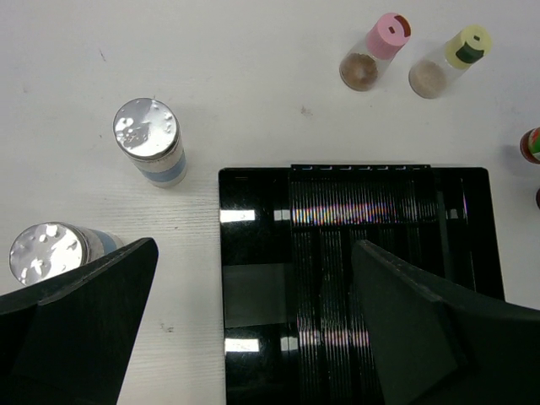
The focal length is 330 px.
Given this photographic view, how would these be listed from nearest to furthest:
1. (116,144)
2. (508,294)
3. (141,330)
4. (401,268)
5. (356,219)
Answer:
(401,268)
(141,330)
(116,144)
(356,219)
(508,294)

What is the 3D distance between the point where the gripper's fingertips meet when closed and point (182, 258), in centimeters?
30.5

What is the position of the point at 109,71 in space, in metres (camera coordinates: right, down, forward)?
(-0.218, -0.188, 0.450)

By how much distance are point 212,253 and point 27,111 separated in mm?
303

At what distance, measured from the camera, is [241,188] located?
457 mm

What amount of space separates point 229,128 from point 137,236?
0.634ft

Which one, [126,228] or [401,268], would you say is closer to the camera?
[401,268]

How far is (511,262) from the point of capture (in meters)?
0.516

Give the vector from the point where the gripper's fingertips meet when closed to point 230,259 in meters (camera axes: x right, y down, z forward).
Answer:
(-0.043, 0.052, 0.292)

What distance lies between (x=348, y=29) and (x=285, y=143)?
22.4 centimetres

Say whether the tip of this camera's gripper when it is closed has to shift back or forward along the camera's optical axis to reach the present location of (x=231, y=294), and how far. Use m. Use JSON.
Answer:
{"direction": "forward", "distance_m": 0.285}

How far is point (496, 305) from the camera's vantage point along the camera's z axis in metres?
0.075

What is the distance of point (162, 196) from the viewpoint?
439 millimetres

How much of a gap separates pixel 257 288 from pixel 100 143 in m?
0.283

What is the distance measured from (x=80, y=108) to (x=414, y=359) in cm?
48.4

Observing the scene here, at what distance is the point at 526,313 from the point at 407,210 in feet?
1.485

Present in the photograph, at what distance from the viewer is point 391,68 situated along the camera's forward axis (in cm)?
53.0

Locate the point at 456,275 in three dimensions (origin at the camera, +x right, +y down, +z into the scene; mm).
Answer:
(283, 102, 491)

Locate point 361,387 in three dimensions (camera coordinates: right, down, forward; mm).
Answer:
(128, 244, 442)

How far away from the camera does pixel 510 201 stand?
20.95 inches

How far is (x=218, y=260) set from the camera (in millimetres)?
439

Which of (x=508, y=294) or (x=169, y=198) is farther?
(x=508, y=294)

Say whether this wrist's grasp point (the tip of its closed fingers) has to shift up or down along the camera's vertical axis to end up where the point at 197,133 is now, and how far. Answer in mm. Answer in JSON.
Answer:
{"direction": "up", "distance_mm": 120}

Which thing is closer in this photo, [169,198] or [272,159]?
[169,198]

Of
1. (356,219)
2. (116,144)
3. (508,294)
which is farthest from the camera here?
(508,294)

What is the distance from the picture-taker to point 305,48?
1.666 feet

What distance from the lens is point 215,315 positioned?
428 millimetres
